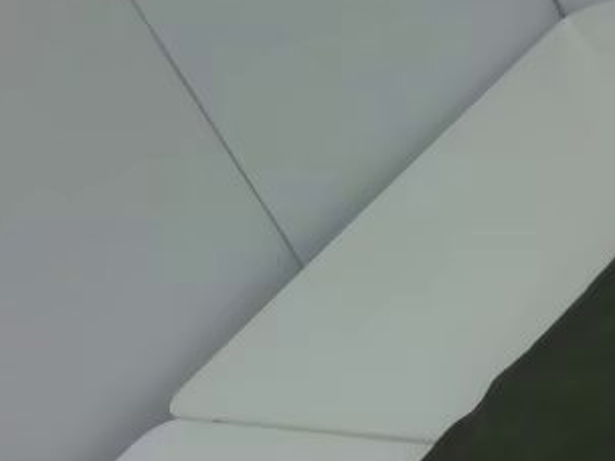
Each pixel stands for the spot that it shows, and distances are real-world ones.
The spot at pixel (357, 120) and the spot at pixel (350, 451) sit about 16.0 inches from each other.
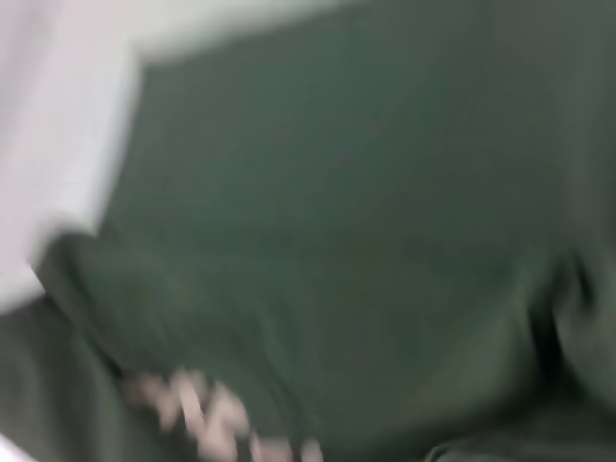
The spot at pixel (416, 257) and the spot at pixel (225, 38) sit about 13.3 inches from each other.
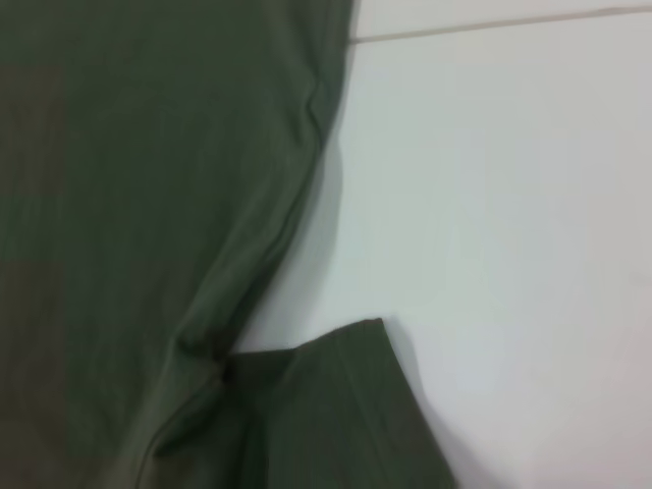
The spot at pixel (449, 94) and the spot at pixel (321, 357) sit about 5.4 inches from each other.
